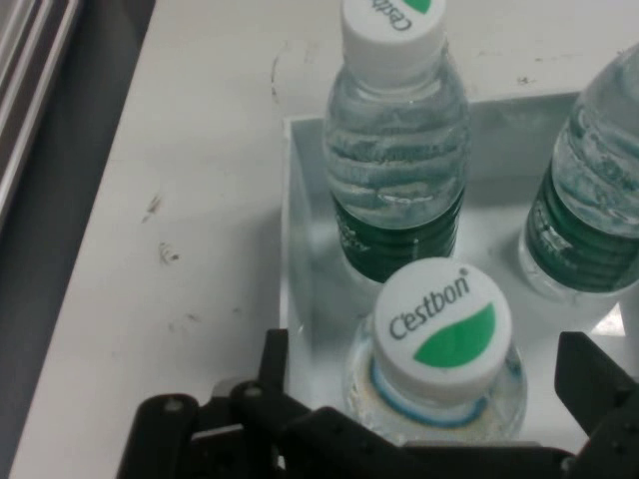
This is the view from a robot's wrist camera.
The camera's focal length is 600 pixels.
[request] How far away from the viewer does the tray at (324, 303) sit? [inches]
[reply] About 13.0 in.
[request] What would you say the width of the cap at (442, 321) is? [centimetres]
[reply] About 3.1 cm.
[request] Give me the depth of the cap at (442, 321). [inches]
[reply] About 5.5 in.
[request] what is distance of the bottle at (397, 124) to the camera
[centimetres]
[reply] About 20.6 cm.
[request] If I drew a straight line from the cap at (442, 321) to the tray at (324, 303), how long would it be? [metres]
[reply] About 0.194 m.
